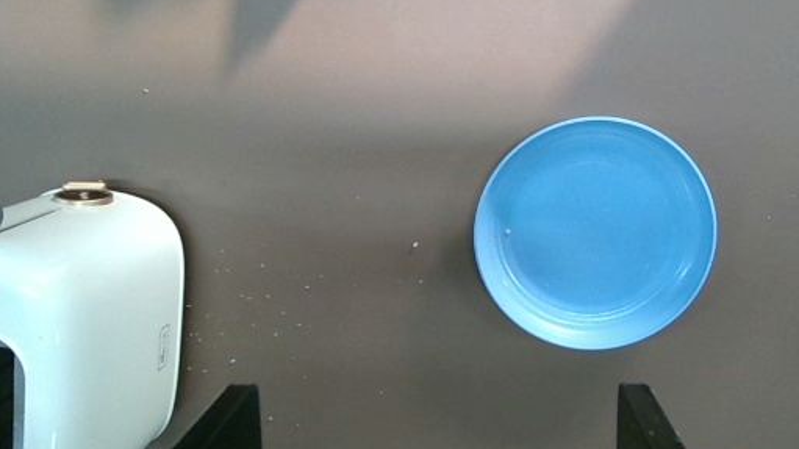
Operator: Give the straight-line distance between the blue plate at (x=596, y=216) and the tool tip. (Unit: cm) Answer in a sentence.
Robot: The blue plate at (x=596, y=216) is located 36.7 centimetres from the end effector's fingertips.
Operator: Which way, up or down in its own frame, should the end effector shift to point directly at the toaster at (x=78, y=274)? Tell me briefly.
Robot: It's down in the gripper's frame.
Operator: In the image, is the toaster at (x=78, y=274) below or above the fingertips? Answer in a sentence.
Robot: In the image, the toaster at (x=78, y=274) is above the fingertips.
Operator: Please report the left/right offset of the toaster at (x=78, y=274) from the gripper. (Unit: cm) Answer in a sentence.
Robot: The sideways correction needed to align the end effector with the toaster at (x=78, y=274) is 24.8 centimetres to the left.
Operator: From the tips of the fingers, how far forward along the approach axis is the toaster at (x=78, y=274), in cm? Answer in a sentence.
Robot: Along the gripper's pointing direction, the toaster at (x=78, y=274) lies ahead of the fingertips by 22.1 centimetres.
